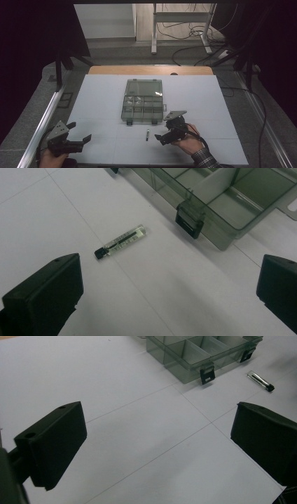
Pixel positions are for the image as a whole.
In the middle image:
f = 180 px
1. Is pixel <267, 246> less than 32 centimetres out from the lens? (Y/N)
Y
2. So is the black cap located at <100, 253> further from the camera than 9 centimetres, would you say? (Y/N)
Y
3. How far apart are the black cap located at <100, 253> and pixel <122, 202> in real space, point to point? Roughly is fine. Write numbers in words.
six centimetres
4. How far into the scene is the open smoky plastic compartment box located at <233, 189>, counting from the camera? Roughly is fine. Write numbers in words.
eighteen centimetres
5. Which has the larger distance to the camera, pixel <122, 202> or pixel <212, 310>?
pixel <122, 202>
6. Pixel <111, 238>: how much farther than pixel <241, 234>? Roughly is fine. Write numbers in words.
five centimetres
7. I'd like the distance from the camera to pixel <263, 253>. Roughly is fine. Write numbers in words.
fifteen centimetres
